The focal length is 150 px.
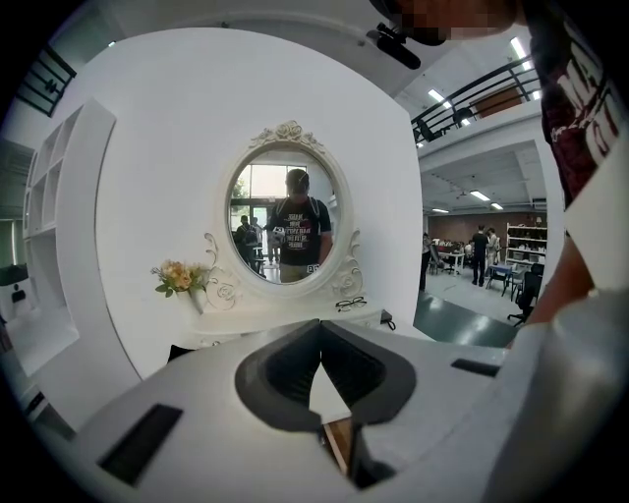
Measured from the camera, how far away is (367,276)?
0.68 meters

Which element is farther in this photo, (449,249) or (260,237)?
(449,249)

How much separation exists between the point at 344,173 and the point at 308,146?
0.620 feet

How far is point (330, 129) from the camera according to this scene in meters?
0.56

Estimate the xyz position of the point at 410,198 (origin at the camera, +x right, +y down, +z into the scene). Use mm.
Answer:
(534, -286, 733)

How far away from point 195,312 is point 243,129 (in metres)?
0.74

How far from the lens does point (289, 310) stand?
1.861 feet

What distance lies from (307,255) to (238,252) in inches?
10.69

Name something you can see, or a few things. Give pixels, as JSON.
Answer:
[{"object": "oval mirror", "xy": [286, 221]}]

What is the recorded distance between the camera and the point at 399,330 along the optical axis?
0.52m

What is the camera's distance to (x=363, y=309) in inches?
22.08

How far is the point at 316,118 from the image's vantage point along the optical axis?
530mm

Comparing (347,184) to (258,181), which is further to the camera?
(347,184)

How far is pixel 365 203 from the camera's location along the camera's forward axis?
64.0 centimetres

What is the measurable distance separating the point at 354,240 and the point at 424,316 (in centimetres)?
210.6

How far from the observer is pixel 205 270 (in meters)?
0.47

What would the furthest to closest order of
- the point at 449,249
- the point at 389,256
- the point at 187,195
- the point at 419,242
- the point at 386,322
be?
the point at 449,249 > the point at 419,242 > the point at 389,256 > the point at 386,322 > the point at 187,195

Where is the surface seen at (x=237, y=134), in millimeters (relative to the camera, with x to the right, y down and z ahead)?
(-301, -445, 446)
